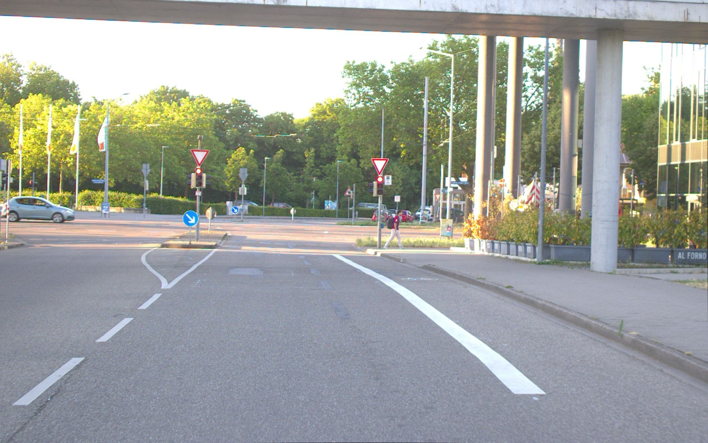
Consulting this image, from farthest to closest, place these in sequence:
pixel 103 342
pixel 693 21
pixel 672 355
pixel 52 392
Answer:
pixel 693 21 > pixel 103 342 > pixel 672 355 > pixel 52 392

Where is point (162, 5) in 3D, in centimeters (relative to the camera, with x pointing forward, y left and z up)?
(2769, 415, 460)

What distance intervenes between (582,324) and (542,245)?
67.9ft

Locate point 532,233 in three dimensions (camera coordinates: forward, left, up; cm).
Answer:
(3782, -542, -49)

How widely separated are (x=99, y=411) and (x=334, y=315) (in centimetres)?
808

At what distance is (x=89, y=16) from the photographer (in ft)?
98.2

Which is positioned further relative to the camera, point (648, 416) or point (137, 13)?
point (137, 13)

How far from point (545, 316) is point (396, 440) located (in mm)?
9317

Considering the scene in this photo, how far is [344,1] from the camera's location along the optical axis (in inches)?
1059

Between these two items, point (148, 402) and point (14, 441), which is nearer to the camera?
point (14, 441)

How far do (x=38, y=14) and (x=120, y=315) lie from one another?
50.0 ft

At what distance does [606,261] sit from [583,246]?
196 inches

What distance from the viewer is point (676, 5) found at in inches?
1076

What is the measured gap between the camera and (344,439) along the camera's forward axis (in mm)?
7977

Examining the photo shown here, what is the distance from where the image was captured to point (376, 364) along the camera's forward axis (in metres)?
11.7

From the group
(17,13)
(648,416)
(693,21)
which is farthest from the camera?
(17,13)

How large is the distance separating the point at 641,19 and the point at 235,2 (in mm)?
8796

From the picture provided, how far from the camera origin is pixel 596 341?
541 inches

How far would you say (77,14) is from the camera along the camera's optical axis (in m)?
29.7

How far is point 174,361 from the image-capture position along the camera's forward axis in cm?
1179

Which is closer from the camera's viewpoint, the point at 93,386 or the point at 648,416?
the point at 648,416

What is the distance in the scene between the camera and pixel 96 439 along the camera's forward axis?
315 inches

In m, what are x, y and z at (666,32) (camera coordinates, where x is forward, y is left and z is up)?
(29.58, -7.37, 4.29)
